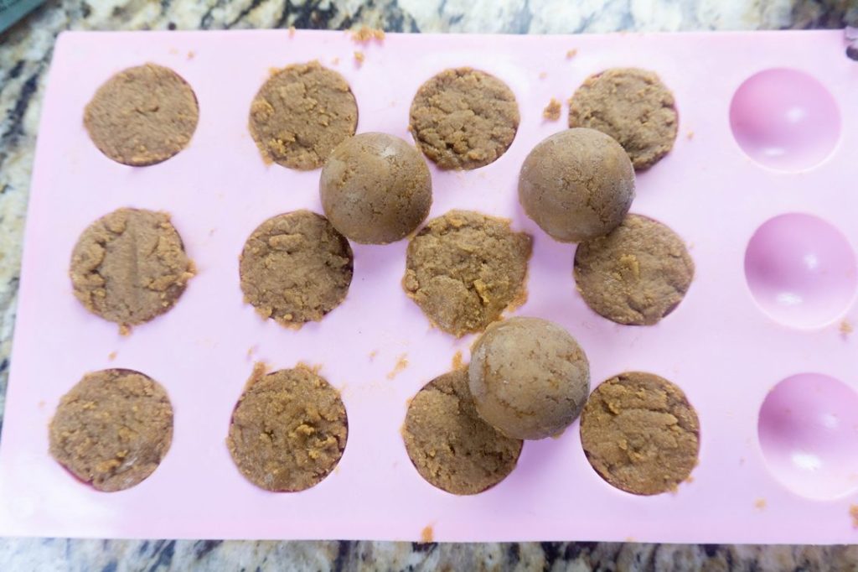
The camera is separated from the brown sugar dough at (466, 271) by 0.26 m.
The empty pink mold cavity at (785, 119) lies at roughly 0.28 m from the camera.
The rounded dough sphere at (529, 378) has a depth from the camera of 0.23 m.
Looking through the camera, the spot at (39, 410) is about 0.26 m away.
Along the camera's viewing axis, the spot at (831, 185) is 0.26 m out.
